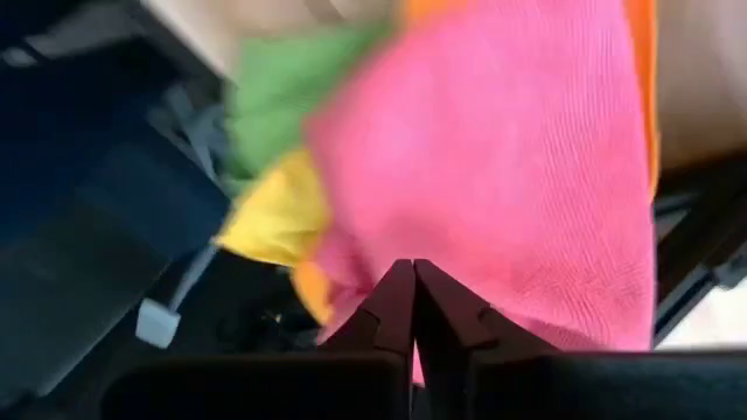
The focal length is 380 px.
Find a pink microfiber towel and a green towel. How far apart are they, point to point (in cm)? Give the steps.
Pink microfiber towel: at (479, 145), depth ≈ 15.2 cm
Green towel: at (294, 68), depth ≈ 21.4 cm
Offset in the image plane ≈ 10.4 cm
Depth offset = 21.4 - 15.2 = 6.2 cm
Distance = sqrt(offset in the image plane^2 + depth offset^2) = sqrt(10.4^2 + 6.2^2) = 12.1 cm
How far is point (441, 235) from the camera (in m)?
0.159
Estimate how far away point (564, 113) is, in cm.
14.5
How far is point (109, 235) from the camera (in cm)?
119.6
